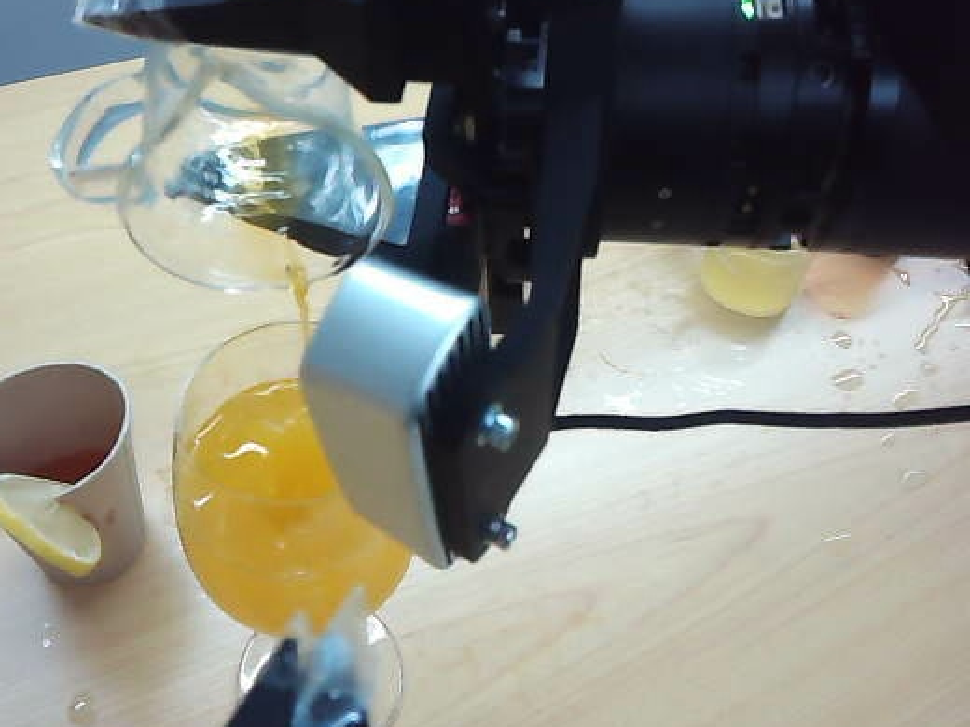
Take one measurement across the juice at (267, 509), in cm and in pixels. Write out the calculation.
Actual span ~ 6.8 cm
Endpoints: (208, 418), (333, 611)
Span in pixels = sqrt((333 - 208)**2 + (611 - 418)**2) = 230 px
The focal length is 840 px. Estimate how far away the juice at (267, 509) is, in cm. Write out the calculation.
Depth = focal length * actual span / span in pixels = 840 * 6.8 / 230 = 24.8 cm
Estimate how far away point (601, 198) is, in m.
0.170
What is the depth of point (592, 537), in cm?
42.9
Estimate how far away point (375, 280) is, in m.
0.124
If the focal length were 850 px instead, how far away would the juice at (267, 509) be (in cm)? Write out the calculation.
Depth = focal length * actual span / span in pixels = 850 * 6.8 / 230 = 25.1 cm
